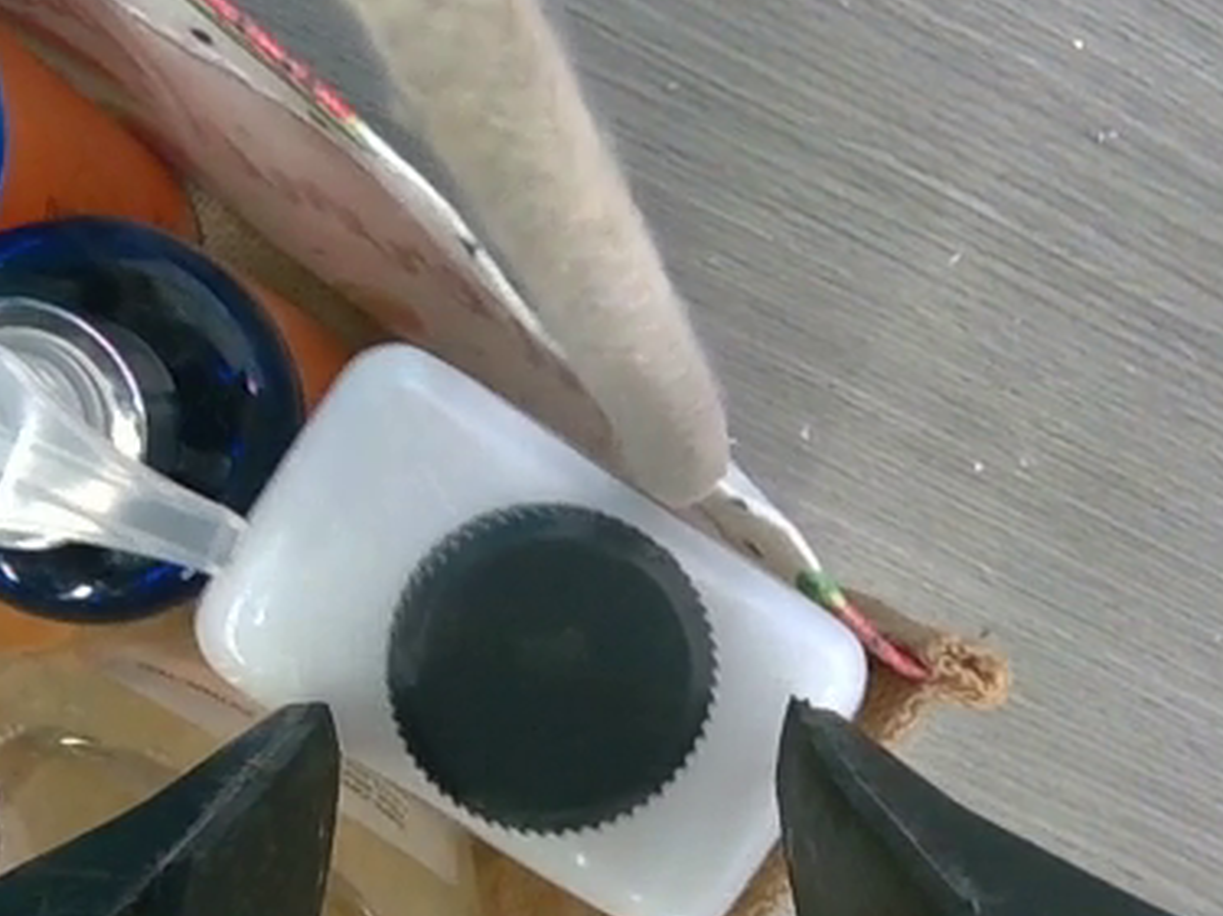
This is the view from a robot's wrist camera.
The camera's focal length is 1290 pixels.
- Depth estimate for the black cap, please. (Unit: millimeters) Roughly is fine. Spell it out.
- one hundred thirty-four millimetres
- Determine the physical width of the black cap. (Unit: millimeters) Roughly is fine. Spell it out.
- thirty-five millimetres
